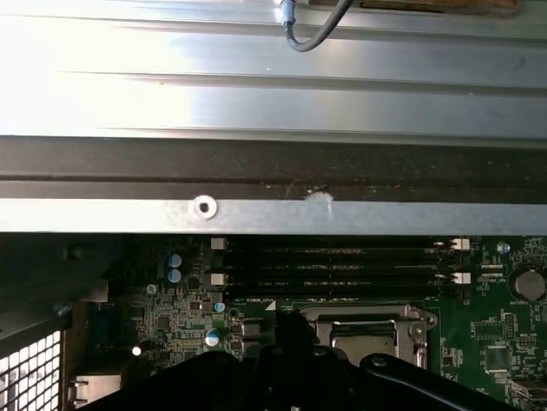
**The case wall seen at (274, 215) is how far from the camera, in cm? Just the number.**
7.0

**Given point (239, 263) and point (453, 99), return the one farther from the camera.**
point (453, 99)

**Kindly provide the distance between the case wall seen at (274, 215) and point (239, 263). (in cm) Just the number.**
15.0

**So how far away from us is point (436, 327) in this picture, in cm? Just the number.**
22.2

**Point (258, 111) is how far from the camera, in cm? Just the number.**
25.0

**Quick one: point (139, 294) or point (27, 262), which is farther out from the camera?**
point (139, 294)

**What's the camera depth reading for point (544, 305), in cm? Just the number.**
22.9

